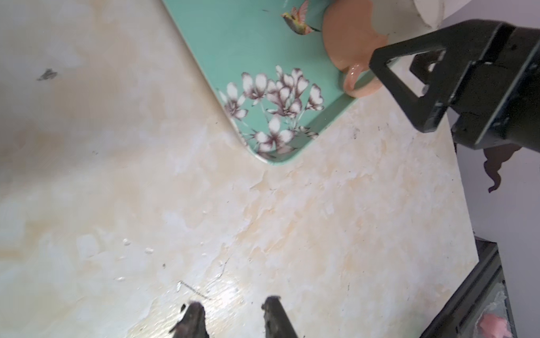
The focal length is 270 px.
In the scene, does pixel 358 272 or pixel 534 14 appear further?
pixel 534 14

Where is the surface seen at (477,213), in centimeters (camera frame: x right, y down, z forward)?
(41.5, 8.5, 60.6)

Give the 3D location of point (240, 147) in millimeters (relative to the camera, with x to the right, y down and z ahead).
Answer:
(-30, -20, 260)

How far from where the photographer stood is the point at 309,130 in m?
0.30

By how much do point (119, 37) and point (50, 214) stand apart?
0.14 m

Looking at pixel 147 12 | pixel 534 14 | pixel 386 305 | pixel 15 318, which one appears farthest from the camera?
pixel 534 14

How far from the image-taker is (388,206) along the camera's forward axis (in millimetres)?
398

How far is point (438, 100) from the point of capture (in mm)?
194

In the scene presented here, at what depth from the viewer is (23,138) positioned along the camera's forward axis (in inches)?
6.17

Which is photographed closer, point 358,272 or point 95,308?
point 95,308

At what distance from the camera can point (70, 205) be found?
0.17 meters

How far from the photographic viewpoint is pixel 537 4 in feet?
1.51

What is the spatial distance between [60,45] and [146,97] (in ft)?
0.22

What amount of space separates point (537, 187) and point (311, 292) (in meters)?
0.48

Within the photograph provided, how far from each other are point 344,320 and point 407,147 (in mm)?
255

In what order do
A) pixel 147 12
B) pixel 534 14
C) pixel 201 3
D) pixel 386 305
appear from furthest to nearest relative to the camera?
1. pixel 534 14
2. pixel 386 305
3. pixel 201 3
4. pixel 147 12

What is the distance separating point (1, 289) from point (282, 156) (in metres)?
0.24

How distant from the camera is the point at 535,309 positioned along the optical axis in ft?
1.93

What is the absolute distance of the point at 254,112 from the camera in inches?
10.51

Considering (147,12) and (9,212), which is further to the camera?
(147,12)

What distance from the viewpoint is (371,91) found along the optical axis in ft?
1.05

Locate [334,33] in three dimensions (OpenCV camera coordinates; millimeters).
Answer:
(72, -148, 322)

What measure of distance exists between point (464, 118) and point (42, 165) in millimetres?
281
